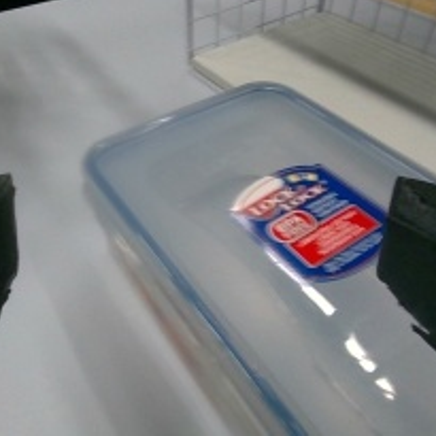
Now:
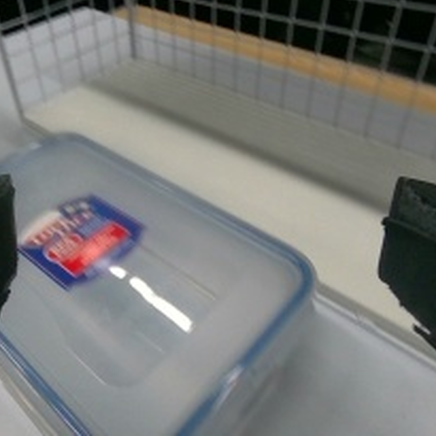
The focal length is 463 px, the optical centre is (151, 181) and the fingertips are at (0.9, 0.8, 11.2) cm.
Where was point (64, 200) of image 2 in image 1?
[285, 166]
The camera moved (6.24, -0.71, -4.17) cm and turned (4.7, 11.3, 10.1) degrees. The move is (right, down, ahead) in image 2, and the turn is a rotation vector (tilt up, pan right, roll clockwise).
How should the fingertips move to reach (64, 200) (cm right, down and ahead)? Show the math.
Same point in image 1: (285, 166)
Lens distortion: small
With the camera's turn undone = (285, 166) rotated by (-4.7, -11.3, -10.1) degrees = (189, 189)
Disparity in x = 189 - 64 = 125 px
Pixels from centre = 189 - 151 = 38 px
Depth = (focal length × move right - pixels from centre × move ahead) / disparity = (463 × 6.24 - 38 × (-4.17)) / 125 = (2889.12 - (-158.46)) / 125 = 3047.58 / 125 = 24.4 cm
Right of the camera = (x - centre x) × depth / focal length = (64 - 151) × 24.4 / 463 = -4.6 cm
Down from the camera = (y - centre y) × depth / focal length = (200 - 181) × 24.4 / 463 = 1.0 cm
Offset = (right, down, depth) - fingertips = (-4.6, 1.0, 24.4) - (0.9, 0.8, 11.2) = (-5.5, 0.2, 13.2) cm
Between the fingers? no
